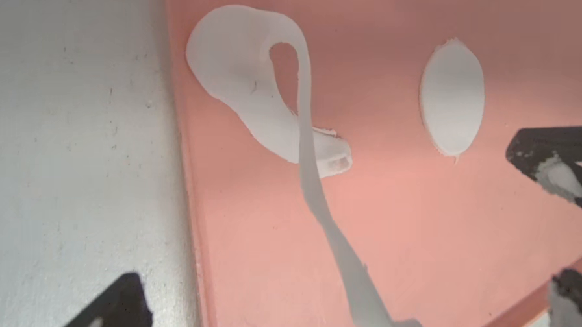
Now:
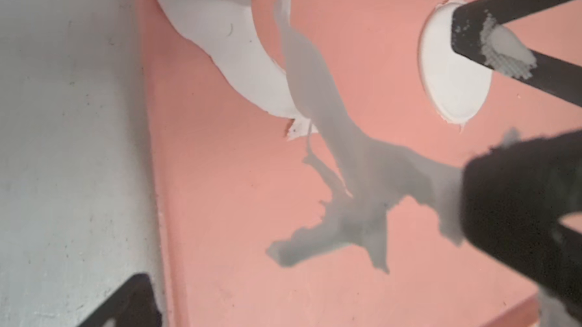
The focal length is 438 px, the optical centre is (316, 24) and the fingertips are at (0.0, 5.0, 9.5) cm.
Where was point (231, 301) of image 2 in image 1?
out of view
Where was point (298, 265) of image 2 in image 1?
[315, 297]
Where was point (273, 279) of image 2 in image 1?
[291, 310]
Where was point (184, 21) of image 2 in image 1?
[213, 82]
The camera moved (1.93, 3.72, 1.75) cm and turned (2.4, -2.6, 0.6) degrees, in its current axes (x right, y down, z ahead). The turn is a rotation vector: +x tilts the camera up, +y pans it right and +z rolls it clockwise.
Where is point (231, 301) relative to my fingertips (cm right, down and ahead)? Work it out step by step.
In image 1: out of view, so can't triangulate
Depth by eye ≈ 19.4 cm
Right of the camera ≈ -3.8 cm
Down from the camera ≈ 11.5 cm
Offset = (right, down, depth) − fingertips = (-3.8, 11.5, 19.4) − (0.0, 5.0, 9.5) = (-3.8, 6.5, 9.9) cm
Between the fingers? no
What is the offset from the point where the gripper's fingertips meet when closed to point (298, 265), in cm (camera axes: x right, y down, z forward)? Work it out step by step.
In image 1: (315, 297)
Lens distortion: small, but non-square pixels can throw off triangulation
Depth by eye ≈ 21.2 cm
Right of the camera ≈ -0.9 cm
Down from the camera ≈ 10.9 cm
Offset = (right, down, depth) − fingertips = (-0.9, 10.9, 21.2) − (0.0, 5.0, 9.5) = (-0.9, 5.9, 11.7) cm
Between the fingers? no
